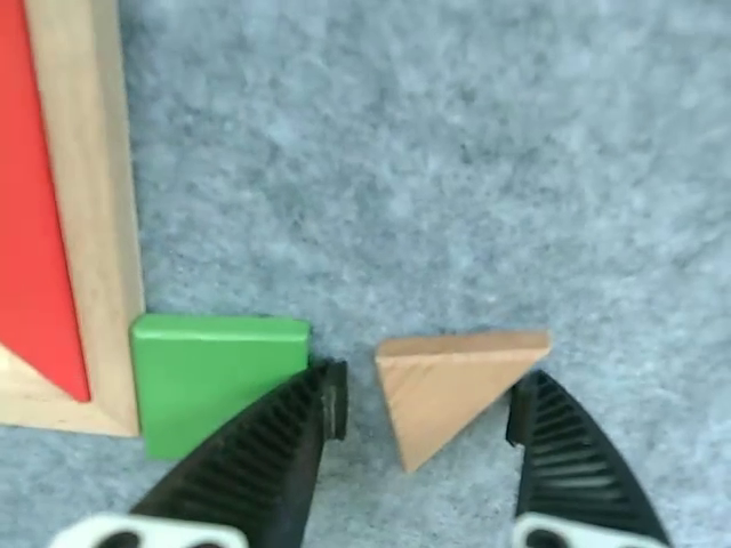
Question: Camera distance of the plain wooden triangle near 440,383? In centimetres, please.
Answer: Roughly 10.9 cm

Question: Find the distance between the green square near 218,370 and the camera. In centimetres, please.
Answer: Roughly 10.7 cm

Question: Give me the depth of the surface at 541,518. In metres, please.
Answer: Roughly 0.076 m

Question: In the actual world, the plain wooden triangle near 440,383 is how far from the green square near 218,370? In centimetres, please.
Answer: Roughly 4.6 cm

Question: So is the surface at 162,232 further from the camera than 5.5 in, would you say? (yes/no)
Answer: No

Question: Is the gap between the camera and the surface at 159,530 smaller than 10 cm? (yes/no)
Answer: Yes

